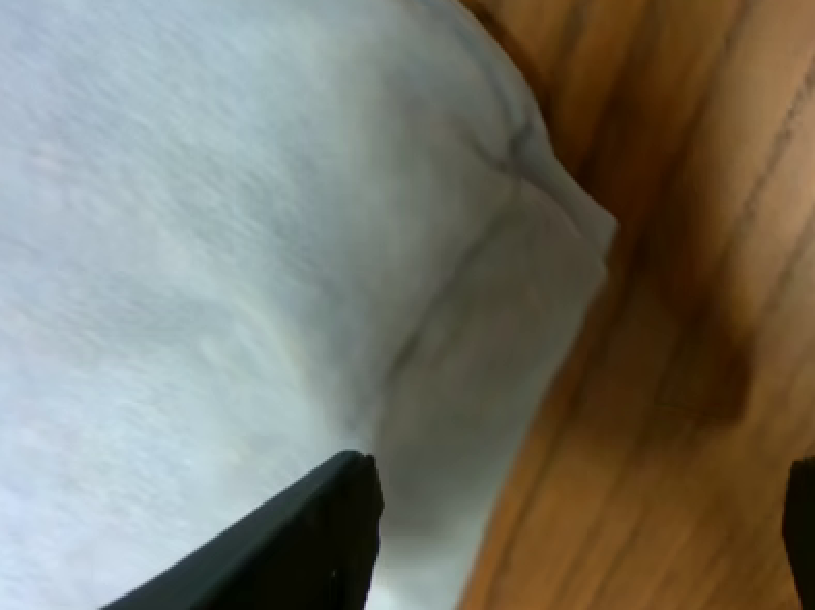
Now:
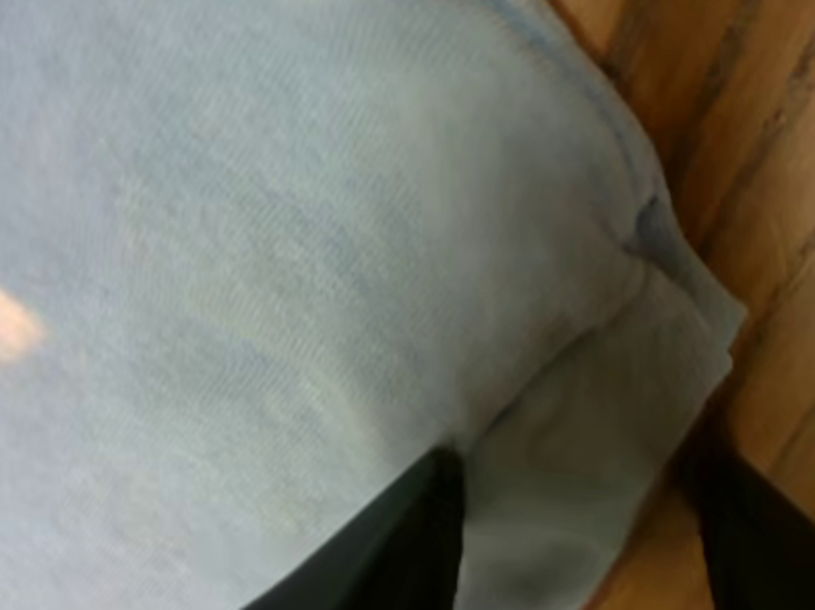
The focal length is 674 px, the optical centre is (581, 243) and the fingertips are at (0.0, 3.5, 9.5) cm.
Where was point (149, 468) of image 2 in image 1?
[96, 419]
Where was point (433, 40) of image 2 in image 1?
out of view
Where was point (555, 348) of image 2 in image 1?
[450, 264]
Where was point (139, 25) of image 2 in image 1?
out of view
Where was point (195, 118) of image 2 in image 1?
[106, 79]
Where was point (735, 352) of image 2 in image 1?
[613, 260]
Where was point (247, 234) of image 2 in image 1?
[165, 185]
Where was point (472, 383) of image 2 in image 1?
[385, 311]
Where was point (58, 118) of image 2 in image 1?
out of view
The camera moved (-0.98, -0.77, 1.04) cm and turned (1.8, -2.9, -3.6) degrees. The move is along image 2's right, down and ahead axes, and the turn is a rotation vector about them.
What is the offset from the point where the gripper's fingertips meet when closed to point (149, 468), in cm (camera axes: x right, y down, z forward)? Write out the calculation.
Match in image 1: (96, 419)
Lens distortion: small
Corrected for the turn = (96, 419) rotated by (-1.8, 2.9, 3.6) degrees = (132, 406)
Parallax in y = 406 - 468 = -62 px
Pixels from centre = 406 - 243 = 163 px
Depth = (focal length * move down - pixels from centre * move ahead) / parallax = (674 * (-0.77) - 163 * 1.04) / (-62) = (-518.98 - 169.52) / (-62) = -688.5 / (-62) = 11.1 cm
Right of the camera = (x - centre x) * depth / focal length = (149 - 581) * 11.1 / 674 = -7.1 cm
Down from the camera = (y - centre y) * depth / focal length = (468 - 243) * 11.1 / 674 = 3.7 cm
From the fingertips = (right, down, depth) - fingertips = (-7.1, 3.7, 11.1) - (0.0, 3.5, 9.5) = (-7.1, 0.2, 1.6) cm
Is that point where the fingertips would close? no
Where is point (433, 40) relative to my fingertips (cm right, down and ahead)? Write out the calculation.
Match in image 1: out of view, so can't triangulate
Depth ~ 7.6 cm
Right of the camera = (x - centre x) * depth / focal length = (433 - 581) * 7.6 / 674 = -1.7 cm
Down from the camera = (y - centre y) * depth / focal length = (40 - 243) * 7.6 / 674 = -2.3 cm
From the fingertips = (right, down, depth) - fingertips = (-1.7, -2.3, 7.6) - (0.0, 3.5, 9.5) = (-1.7, -5.8, -1.9) cm
Is that point where the fingertips would close? no
